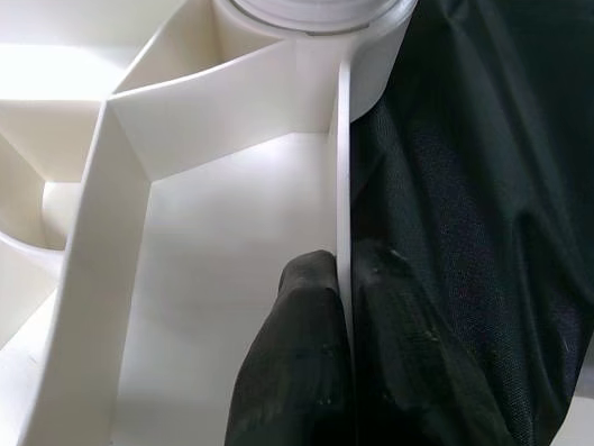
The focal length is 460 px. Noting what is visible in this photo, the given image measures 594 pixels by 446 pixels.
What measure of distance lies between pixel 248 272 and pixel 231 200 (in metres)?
0.026

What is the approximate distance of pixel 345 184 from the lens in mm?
94

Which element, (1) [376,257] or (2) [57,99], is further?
(2) [57,99]

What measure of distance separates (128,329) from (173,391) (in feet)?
0.073

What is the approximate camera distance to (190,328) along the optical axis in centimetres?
12.7

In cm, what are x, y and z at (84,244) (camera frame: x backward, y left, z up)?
(-10.9, 5.2, -0.5)

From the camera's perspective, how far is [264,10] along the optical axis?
0.110 m

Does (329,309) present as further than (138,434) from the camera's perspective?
No

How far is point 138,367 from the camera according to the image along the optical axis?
123 mm

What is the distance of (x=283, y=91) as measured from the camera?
0.127 m

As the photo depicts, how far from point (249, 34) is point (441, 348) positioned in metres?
0.094

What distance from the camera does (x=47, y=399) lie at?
0.290 feet

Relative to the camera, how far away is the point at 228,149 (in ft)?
0.495

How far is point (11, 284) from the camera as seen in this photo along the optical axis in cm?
13.2

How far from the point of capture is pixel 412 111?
0.517 feet

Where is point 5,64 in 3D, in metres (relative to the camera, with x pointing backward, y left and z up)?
(-0.184, 0.119, 0.064)

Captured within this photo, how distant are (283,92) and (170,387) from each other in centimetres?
8.7

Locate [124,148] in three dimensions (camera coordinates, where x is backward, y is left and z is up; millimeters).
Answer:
(-132, 51, 22)

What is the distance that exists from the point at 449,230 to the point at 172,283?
86 mm

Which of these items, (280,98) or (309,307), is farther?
(280,98)
